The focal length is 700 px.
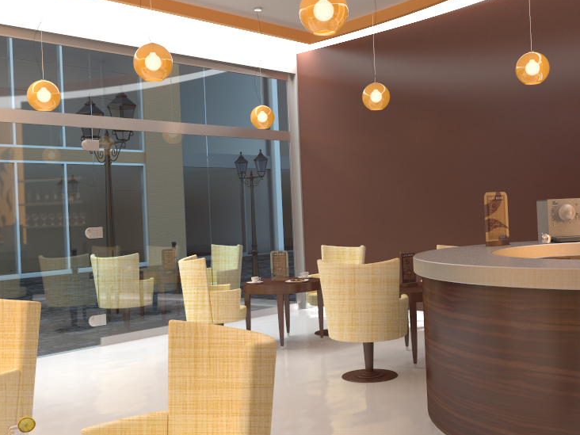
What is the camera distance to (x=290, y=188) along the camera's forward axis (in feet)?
34.1

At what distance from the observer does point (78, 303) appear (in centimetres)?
802

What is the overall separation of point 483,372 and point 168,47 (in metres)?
6.46

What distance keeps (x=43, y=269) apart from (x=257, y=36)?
421 cm

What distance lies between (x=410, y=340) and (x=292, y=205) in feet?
11.5

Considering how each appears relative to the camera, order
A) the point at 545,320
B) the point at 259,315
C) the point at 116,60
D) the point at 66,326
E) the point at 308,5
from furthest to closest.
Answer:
1. the point at 259,315
2. the point at 116,60
3. the point at 66,326
4. the point at 308,5
5. the point at 545,320

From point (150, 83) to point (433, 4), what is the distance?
3569 mm

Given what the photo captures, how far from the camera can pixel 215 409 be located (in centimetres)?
268

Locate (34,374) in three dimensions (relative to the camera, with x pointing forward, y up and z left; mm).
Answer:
(3895, -844, 1373)

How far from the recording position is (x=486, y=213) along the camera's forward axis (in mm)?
5290

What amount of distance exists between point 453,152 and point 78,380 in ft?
16.1

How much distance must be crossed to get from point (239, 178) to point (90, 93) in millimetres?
2384

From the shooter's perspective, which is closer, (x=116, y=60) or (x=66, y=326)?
(x=66, y=326)

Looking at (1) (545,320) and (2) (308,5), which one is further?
(2) (308,5)

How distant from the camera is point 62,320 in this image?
7.88 meters

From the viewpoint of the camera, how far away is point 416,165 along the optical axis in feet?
29.3

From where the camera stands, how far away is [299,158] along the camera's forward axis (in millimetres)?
10440

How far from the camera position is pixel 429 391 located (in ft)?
14.5

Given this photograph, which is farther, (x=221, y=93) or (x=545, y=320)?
(x=221, y=93)

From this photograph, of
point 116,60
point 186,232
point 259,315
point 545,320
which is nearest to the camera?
point 545,320

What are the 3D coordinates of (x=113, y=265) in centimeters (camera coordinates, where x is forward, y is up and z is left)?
(834, -56, 205)

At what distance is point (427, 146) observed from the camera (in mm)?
8777

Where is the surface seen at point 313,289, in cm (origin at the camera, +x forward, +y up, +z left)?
(750, -77, -25)
